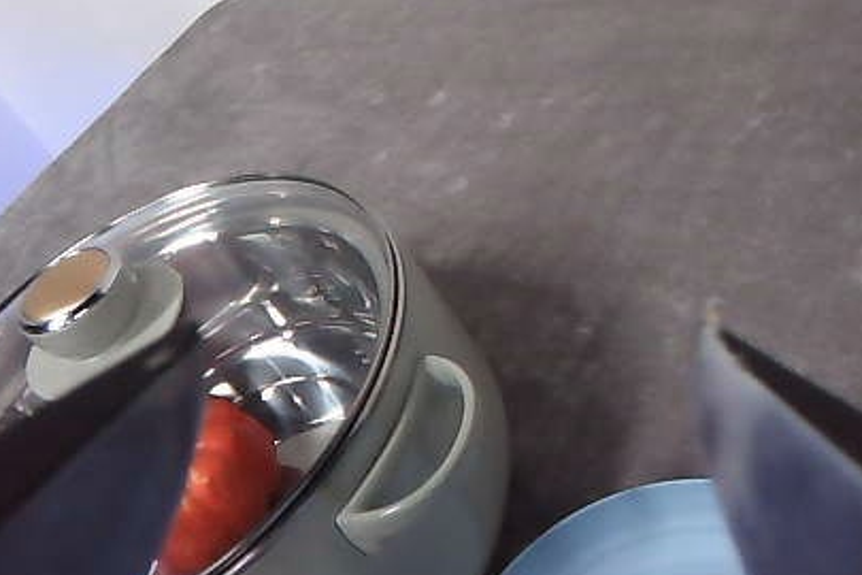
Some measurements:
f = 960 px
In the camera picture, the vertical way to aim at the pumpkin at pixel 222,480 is down.
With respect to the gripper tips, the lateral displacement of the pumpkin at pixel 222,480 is 0.096 m to the left.
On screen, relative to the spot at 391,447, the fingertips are higher.
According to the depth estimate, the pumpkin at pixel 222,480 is 0.406 m from the camera.
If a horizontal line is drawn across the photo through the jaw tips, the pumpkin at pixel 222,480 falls below it.
